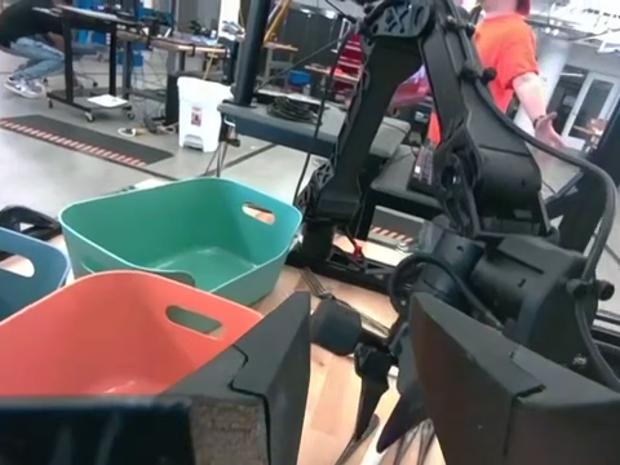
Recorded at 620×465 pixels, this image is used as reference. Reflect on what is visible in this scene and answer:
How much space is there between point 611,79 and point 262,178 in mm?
4393

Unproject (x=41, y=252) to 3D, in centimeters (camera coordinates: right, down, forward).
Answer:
(-24.9, 1.9, 39.4)

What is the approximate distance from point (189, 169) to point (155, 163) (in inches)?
10.85

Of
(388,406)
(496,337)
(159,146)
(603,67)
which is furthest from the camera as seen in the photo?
(603,67)

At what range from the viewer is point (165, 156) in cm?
375.1

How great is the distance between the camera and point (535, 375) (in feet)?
0.20

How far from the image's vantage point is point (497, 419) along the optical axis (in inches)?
2.46

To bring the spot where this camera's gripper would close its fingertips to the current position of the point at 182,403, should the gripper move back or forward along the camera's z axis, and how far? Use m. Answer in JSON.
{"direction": "back", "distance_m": 0.074}

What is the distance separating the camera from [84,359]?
378 mm

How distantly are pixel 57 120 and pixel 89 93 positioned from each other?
869mm

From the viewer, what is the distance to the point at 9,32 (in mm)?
4128

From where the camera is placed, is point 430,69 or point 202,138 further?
point 202,138

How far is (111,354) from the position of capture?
1.307 ft

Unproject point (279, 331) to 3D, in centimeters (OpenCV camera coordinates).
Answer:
(-0.6, 1.9, 8.0)

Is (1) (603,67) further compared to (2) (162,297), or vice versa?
(1) (603,67)

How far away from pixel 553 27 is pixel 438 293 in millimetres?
5915

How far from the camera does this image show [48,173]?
295.1 centimetres

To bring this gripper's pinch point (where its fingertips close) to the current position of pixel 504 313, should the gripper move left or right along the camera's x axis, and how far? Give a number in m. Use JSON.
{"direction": "right", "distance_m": 0.115}

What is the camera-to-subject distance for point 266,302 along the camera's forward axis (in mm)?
589

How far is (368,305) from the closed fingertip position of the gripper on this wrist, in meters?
0.54

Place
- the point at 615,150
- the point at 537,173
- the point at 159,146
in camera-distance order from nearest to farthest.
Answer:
1. the point at 537,173
2. the point at 615,150
3. the point at 159,146

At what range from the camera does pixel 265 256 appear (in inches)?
25.42

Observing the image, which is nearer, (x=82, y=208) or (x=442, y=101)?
(x=442, y=101)

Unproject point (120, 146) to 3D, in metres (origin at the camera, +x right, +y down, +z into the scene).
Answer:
(-1.664, -0.757, 3.736)

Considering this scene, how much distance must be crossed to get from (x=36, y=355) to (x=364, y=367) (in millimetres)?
253

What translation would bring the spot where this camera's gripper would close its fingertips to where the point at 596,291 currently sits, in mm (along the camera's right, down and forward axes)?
(169, 17, 150)

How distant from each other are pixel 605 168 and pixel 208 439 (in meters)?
0.63
